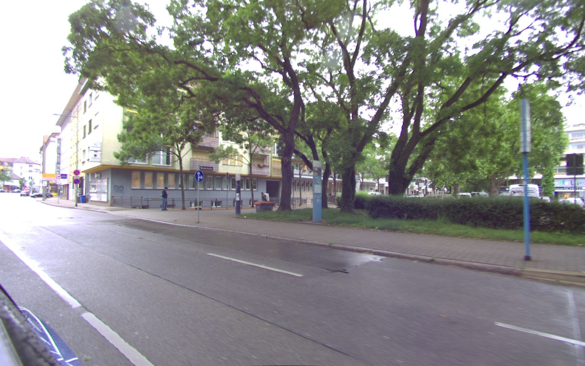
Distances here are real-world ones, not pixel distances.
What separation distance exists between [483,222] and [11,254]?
48.1 ft

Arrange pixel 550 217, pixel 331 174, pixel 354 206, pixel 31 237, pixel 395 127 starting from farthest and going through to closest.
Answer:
pixel 395 127, pixel 331 174, pixel 354 206, pixel 550 217, pixel 31 237

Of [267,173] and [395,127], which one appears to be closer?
[395,127]

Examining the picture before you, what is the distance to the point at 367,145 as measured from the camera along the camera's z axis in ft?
51.0

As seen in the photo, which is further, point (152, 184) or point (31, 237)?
point (152, 184)

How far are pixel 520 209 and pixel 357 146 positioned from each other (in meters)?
7.89

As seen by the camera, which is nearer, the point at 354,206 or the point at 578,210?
the point at 578,210

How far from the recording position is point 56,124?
6235 cm

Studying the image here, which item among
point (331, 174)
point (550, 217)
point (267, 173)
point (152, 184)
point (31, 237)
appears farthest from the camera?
point (267, 173)

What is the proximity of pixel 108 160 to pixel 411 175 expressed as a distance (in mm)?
26129

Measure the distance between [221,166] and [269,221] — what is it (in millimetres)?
24752

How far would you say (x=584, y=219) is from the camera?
33.1ft

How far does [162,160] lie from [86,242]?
25.2 metres

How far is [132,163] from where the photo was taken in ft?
98.6

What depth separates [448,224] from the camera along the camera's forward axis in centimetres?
1122

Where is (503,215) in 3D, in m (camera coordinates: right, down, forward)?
(8.00, 1.20, 11.28)

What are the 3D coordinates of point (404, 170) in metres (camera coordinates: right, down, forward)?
(7.16, -0.69, 18.74)

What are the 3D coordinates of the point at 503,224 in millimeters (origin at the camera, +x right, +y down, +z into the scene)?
(8079, 1560, 11382)

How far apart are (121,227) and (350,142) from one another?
11.5 m

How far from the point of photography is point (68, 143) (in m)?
53.2

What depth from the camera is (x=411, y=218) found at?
13.8 meters

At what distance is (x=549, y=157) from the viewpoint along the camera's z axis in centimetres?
4598

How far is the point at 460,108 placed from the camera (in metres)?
15.0
